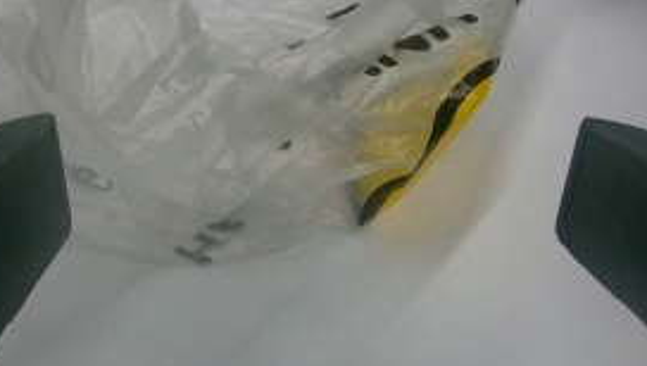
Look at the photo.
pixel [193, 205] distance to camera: 6.5 in
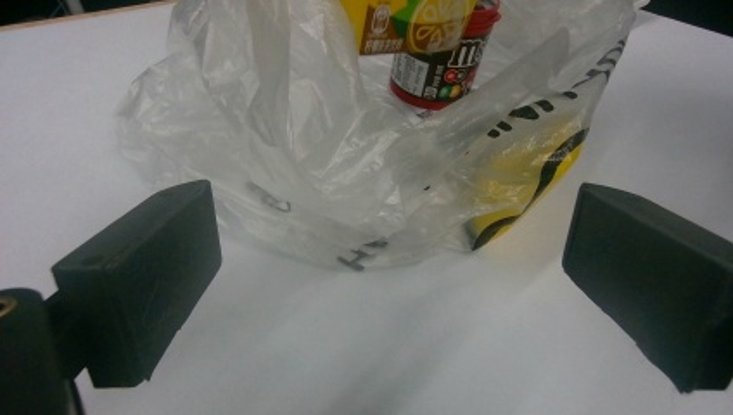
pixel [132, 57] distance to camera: 11.7 in
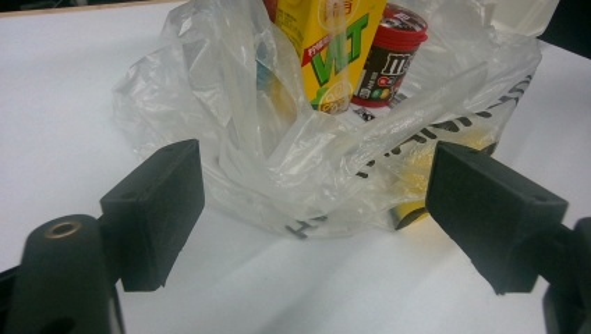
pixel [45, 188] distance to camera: 6.8 in
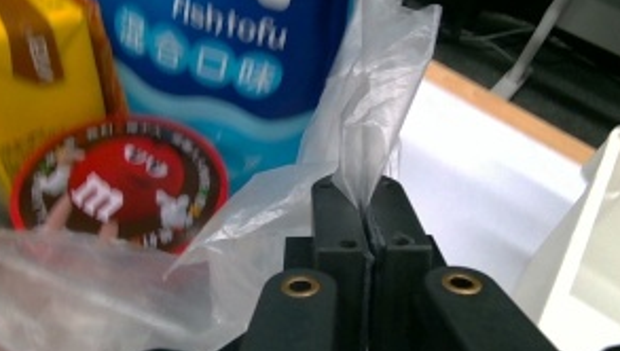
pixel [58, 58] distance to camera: 5.7 in
